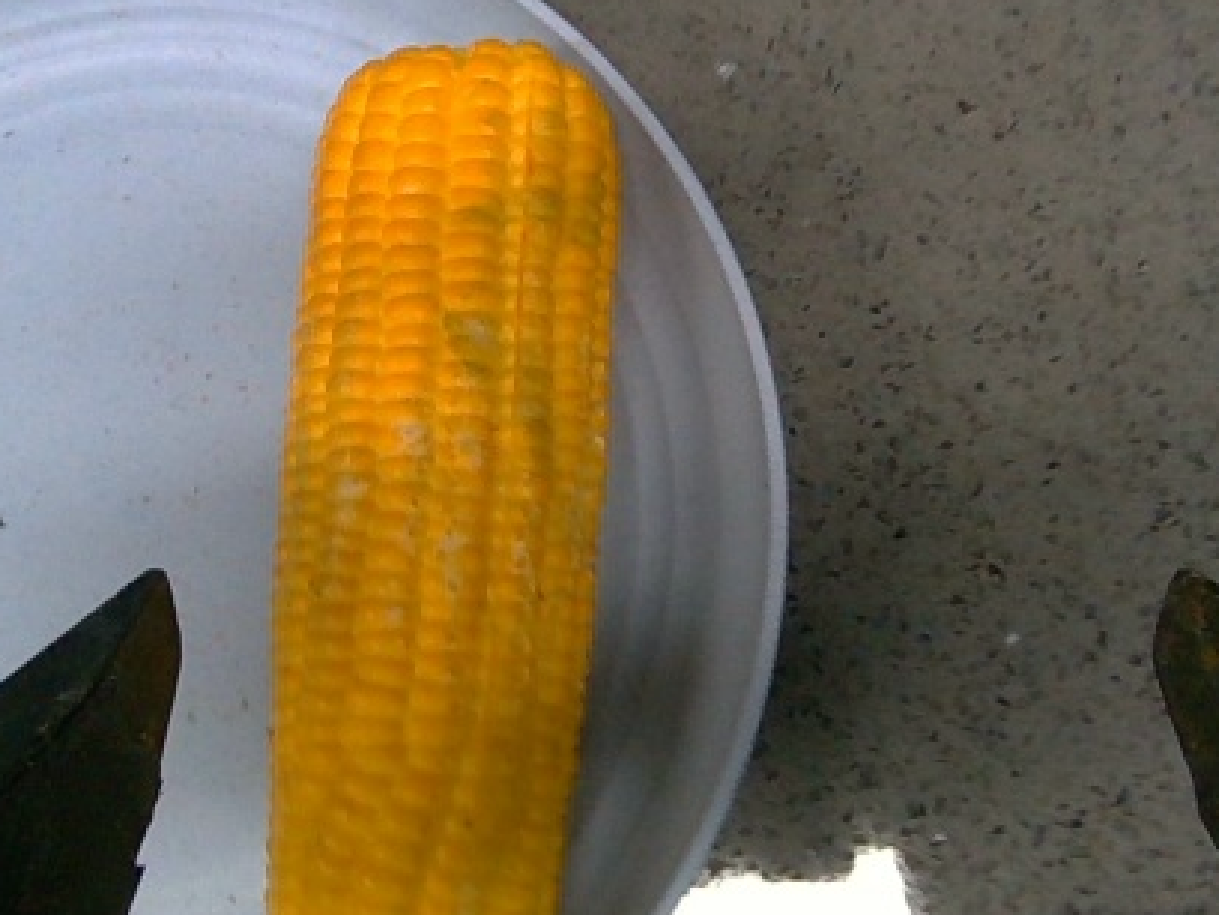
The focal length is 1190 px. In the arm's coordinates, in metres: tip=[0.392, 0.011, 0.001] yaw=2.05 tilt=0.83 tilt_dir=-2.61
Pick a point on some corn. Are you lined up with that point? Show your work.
Corn: at (443, 453)
Where the gripper would land, going straight down: (619, 654)
Error right in the image ≈ -0.025 m
Error up in the image ≈ 0.025 m
Image right, in the arm's axes = (cos(yaw), sin(yaw)) = (cos(2.05), sin(2.05)) = (-0.461, 0.887)
Image up, in the arm's axes = (-sin(yaw), cos(yaw)) = (-0.887, -0.461)
Move = error right × image right + error up × image up = -0.025 × (-0.461, 0.887) + 0.025 × (-0.887, -0.461) = (-0.011, -0.034) m
Goal = tip + move = (0.392, 0.011) + (-0.011, -0.034) = (0.381, -0.023) m
Distance to move = √((-0.011)² + (-0.034)²) = 0.036 m
Lined up (within 0.02 m)? 0.036 ≥ 0.02, so no
